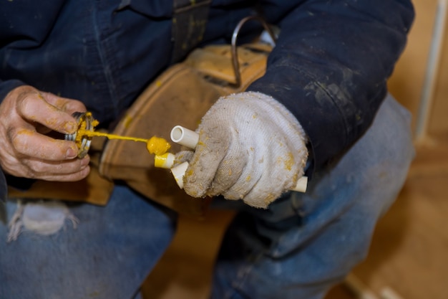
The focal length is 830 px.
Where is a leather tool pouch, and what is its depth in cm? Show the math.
Location: (159, 120)
Opposite edges: (26, 198), (262, 43)
Span in the image = sqrt((262 - 26)^2 + (198 - 43)^2) = 282 px
Real span: about 29.0 cm
Distance = focal length * real span / span in the image = 830 * 29.0 / 282 = 85.4 cm
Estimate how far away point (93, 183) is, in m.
0.864
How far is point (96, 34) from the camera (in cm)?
80.0
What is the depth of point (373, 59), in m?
0.826
